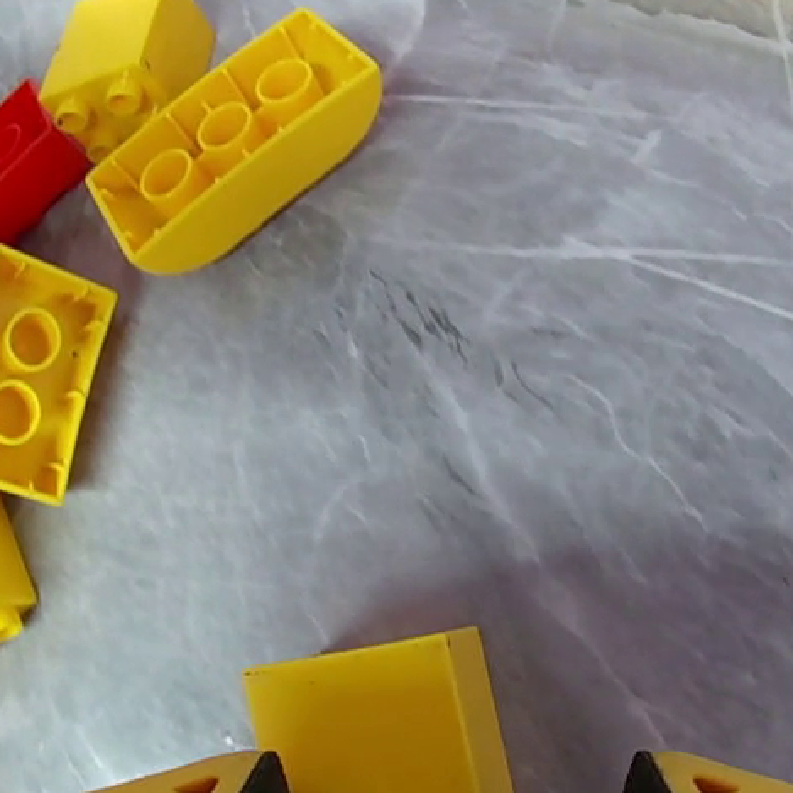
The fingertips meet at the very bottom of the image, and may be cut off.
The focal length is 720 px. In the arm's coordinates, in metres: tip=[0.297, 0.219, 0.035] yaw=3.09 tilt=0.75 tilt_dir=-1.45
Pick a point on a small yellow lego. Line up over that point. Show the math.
Small yellow lego: at (389, 770)
Going straight down, the gripper lands at: (465, 788)
Offset right in the picture ≈ -0.010 m
Offset up in the picture ≈ 0.003 m
Picture right, in the arm's axes = (cos(yaw), sin(yaw)) = (cos(3.09), sin(3.09)) = (-0.999, 0.052)
Picture up, in the arm's axes = (-sin(yaw), cos(yaw)) = (-0.052, -0.999)
Move = offset right × picture right + offset up × picture up = -0.010 × (-0.999, 0.052) + 0.003 × (-0.052, -0.999) = (0.010, -0.004) m
Goal = tip + move = (0.297, 0.219) + (0.010, -0.004) = (0.307, 0.215) m
Length of the move = √(0.010² + (-0.004)²) = 0.011 m
Lined up before the move (within 0.02 m)? 0.011 < 0.02, so yes
